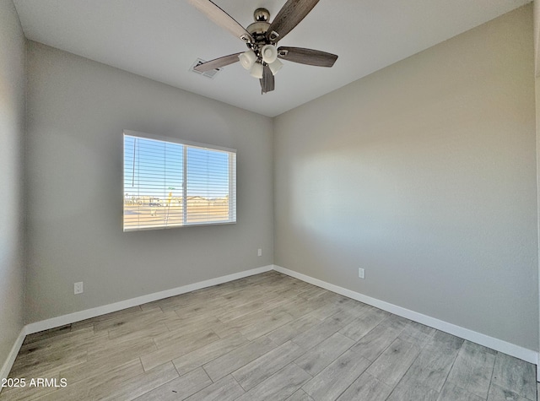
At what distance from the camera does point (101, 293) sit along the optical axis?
93.0 inches

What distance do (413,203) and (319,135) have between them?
5.11 feet

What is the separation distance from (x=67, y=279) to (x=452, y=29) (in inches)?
169

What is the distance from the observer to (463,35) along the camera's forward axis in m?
1.95

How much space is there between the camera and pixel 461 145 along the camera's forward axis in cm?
196

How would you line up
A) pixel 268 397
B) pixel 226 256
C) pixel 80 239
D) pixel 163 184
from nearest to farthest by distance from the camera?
pixel 268 397 → pixel 80 239 → pixel 163 184 → pixel 226 256

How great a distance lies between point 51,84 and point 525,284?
448cm

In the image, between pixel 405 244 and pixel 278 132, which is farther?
pixel 278 132

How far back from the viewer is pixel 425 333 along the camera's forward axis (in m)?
2.02

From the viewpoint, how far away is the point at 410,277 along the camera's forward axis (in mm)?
2270

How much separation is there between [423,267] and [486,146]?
47.6 inches

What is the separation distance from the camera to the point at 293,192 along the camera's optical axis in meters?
3.59

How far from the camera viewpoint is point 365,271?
264 centimetres

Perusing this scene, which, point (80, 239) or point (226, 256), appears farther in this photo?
point (226, 256)

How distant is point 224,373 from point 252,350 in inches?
11.7

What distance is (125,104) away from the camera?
8.25ft

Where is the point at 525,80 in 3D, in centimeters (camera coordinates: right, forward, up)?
(197, 169, 93)

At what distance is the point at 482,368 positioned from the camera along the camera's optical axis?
1.60 m

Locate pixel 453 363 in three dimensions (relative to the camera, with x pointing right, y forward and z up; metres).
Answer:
(1.39, 1.65, -1.23)

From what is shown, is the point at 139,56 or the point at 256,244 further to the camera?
the point at 256,244

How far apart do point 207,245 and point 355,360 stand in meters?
2.24

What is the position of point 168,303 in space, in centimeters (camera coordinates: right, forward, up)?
(-122, 263, -124)

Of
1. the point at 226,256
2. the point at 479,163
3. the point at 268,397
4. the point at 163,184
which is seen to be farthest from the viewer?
the point at 226,256
